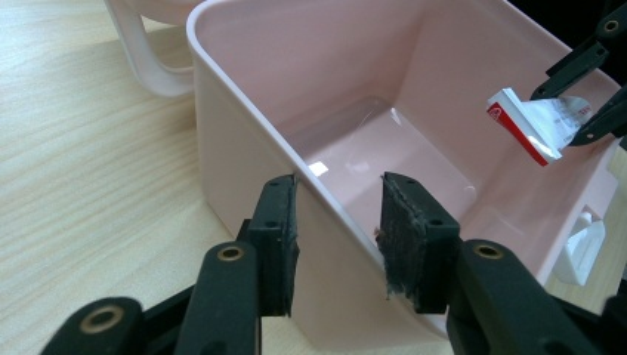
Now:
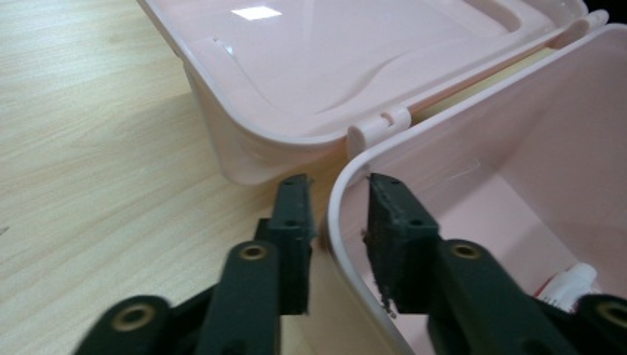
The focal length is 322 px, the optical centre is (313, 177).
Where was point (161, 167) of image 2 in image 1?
[91, 95]
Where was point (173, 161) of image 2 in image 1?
[103, 91]
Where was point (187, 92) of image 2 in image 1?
[115, 39]
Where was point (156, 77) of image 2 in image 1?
[86, 26]
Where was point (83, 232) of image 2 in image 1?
[12, 142]
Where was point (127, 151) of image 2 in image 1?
[58, 81]
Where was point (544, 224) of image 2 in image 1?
[434, 143]
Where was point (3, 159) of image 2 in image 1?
out of view
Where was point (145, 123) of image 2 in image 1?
[76, 61]
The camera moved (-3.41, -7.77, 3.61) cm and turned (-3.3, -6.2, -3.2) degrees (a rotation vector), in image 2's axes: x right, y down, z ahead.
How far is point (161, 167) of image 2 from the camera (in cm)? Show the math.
Match in image 1: (91, 95)
Lens distortion: small
With the camera's turn undone = (91, 95) rotated by (3.3, 6.2, 3.2) degrees = (141, 70)
Parallax in y = 70 - 167 = -97 px
Pixels from centre = 70 - 177 = -107 px
Depth = (focal length · move down - pixels from centre · move ahead) / parallax = (322 · (-7.77) - (-107) · 3.61) / (-97) = (-2501.94 - (-386.27)) / (-97) = -2115.67 / (-97) = 21.8 cm
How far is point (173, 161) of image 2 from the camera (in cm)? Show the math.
Match in image 1: (103, 91)
Lens distortion: small
With the camera's turn undone = (103, 91) rotated by (3.3, 6.2, 3.2) degrees = (152, 66)
Parallax in y = 66 - 161 = -95 px
Pixels from centre = 66 - 177 = -111 px
Depth = (focal length · move down - pixels from centre · move ahead) / parallax = (322 · (-7.77) - (-111) · 3.61) / (-95) = (-2501.94 - (-400.71)) / (-95) = -2101.23 / (-95) = 22.1 cm
